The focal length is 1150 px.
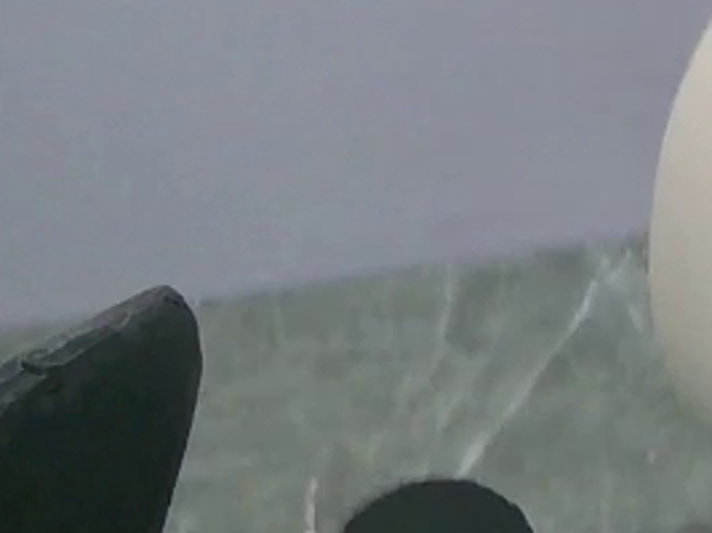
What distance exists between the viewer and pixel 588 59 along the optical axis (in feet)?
1.617

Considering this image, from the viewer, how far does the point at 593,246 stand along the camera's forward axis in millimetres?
550

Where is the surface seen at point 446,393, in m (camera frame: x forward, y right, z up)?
(0.504, 0.041, -0.054)

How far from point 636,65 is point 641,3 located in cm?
3.0

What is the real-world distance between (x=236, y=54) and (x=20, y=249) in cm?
15.0

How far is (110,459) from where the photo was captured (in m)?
0.130

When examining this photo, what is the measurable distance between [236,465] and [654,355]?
0.182 metres

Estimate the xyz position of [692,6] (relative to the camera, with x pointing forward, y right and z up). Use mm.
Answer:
(474, 144, 112)

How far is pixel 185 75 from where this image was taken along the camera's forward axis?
1.665 ft

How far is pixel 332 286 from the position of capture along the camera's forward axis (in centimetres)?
56.9

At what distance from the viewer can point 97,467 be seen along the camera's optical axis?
0.127 meters

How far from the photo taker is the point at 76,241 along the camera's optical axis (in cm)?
56.7

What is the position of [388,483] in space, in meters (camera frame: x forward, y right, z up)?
(0.476, 0.015, -0.087)

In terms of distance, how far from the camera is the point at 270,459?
0.498 m

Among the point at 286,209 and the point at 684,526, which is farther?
the point at 286,209

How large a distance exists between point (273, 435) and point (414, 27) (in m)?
0.182

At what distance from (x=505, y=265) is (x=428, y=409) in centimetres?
9.1

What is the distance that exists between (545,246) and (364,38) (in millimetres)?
140

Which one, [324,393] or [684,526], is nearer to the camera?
[684,526]

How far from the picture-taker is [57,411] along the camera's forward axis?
0.386 ft
